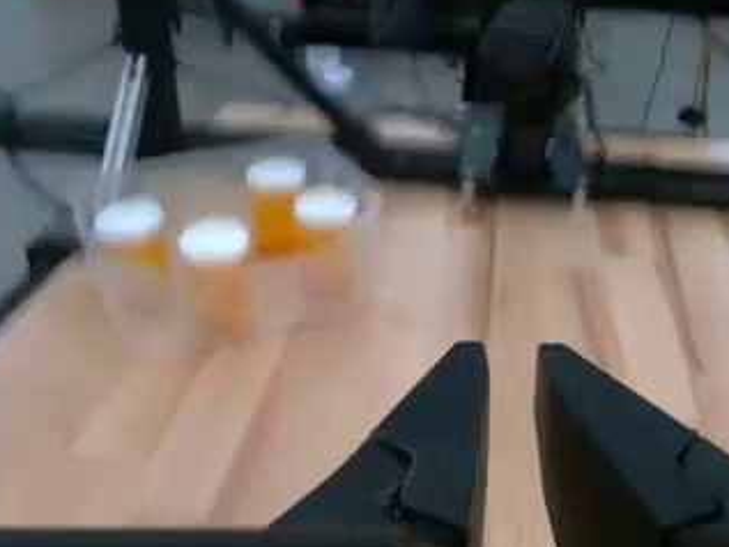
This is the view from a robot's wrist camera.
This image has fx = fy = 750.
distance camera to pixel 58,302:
56.0 centimetres
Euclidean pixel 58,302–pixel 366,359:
23.2 centimetres
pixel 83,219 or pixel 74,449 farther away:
Pixel 83,219
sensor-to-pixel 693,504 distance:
5.8 centimetres
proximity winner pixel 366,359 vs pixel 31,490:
Pixel 31,490
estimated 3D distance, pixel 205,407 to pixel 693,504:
42.4 centimetres
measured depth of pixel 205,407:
46.0 centimetres
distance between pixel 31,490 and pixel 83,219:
19.8 centimetres
